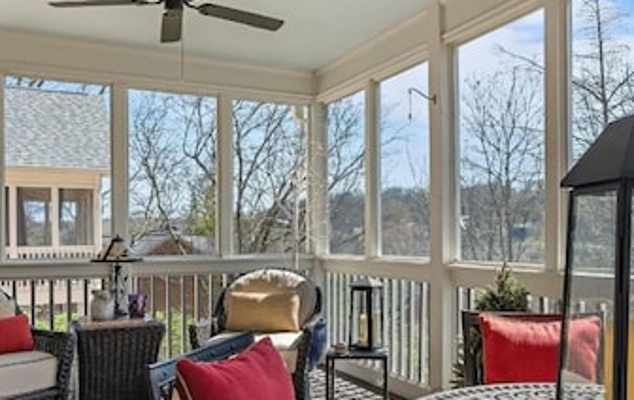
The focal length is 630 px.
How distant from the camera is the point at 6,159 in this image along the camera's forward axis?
522 centimetres

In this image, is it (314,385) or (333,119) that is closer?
(314,385)

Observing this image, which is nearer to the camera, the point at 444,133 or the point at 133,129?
the point at 444,133

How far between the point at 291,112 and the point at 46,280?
8.98ft

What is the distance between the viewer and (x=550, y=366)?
2.50 m

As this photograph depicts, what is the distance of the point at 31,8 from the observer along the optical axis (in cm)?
472

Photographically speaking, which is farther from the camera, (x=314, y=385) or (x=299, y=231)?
(x=299, y=231)

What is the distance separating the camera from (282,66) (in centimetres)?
615

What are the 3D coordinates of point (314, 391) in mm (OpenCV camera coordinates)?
(-22, 1567, 4995)

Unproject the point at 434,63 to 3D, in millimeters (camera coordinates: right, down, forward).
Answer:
(831, -944, 4496)

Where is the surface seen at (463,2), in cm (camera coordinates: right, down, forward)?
(97, -129, 428)

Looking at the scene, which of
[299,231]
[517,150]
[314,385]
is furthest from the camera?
[299,231]

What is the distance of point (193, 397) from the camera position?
60.3 inches

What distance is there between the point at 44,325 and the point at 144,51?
2480 mm

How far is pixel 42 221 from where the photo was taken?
540 cm

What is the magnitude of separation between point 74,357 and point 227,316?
3.73 feet

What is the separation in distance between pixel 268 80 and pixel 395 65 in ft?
4.98

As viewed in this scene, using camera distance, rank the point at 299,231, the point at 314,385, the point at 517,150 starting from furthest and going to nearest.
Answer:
the point at 299,231, the point at 314,385, the point at 517,150

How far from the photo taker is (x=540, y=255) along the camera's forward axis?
11.9 ft

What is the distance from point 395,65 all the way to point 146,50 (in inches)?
85.3

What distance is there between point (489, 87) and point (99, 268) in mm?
3435

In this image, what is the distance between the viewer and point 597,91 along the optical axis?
133 inches

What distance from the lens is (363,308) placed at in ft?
14.2
